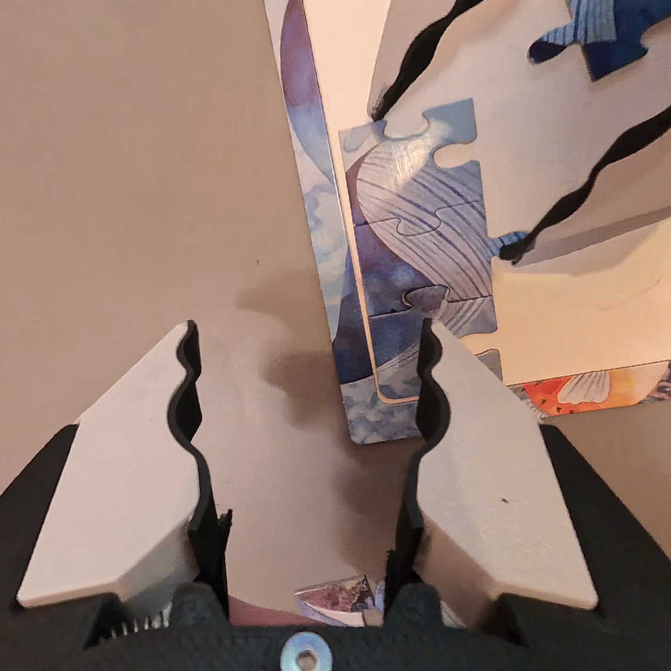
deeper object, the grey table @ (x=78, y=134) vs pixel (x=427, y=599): the grey table @ (x=78, y=134)
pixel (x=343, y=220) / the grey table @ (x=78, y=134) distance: 111 mm
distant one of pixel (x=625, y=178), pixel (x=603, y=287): pixel (x=603, y=287)
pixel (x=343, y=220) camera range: 165 mm
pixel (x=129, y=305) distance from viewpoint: 175 mm
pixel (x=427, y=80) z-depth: 158 mm
